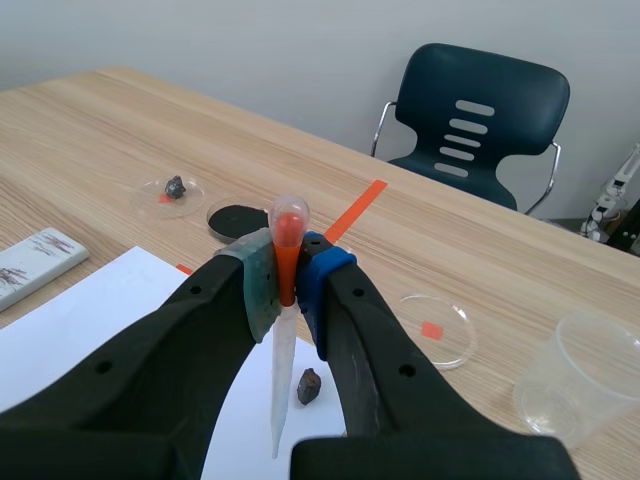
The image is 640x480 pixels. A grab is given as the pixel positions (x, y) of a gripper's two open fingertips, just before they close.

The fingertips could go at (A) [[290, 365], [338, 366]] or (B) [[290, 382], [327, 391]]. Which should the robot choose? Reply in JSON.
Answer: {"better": "B", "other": "slips"}

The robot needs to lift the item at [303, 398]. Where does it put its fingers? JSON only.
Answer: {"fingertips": [[285, 388], [330, 389]]}

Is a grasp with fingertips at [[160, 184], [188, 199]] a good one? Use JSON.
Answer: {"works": true}

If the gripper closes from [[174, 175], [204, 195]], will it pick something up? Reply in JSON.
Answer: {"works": false, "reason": "misses"}

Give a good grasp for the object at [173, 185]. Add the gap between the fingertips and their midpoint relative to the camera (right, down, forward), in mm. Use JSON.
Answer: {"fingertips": [[161, 181], [190, 201]], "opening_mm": 65, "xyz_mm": [-205, -64, 529]}

